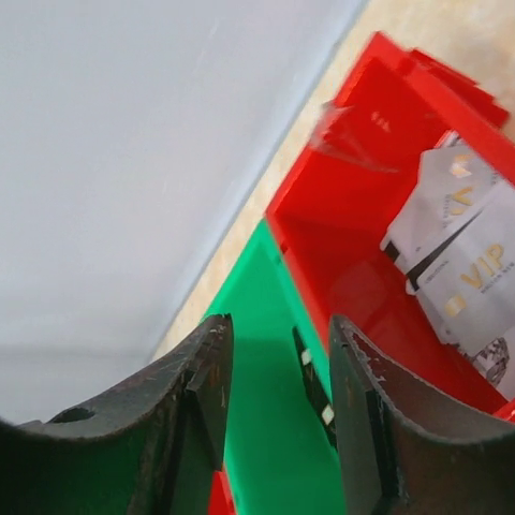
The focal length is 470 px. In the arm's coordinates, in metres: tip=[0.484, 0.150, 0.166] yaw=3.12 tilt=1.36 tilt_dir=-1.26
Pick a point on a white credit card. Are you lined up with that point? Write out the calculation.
White credit card: pixel (509, 258)
Spot straight below the gripper: (511, 352)
Error right in the picture ≈ 0.008 m
Error up in the picture ≈ 0.044 m
Picture right, in the arm's axes = (cos(yaw), sin(yaw)) = (cos(3.12), sin(3.12)) = (-1.000, 0.022)
Picture up, in the arm's axes = (-sin(yaw), cos(yaw)) = (-0.022, -1.000)
Move = error right × picture right + error up × picture up = 0.008 × (-1.000, 0.022) + 0.044 × (-0.022, -1.000) = (-0.009, -0.044) m
New position = tip + move = (0.484, 0.150) + (-0.009, -0.044) = (0.475, 0.106) m
Distance to move = √((-0.009)² + (-0.044)²) = 0.045 m
Lined up (within 0.02 m)? 0.045 ≥ 0.02, so no
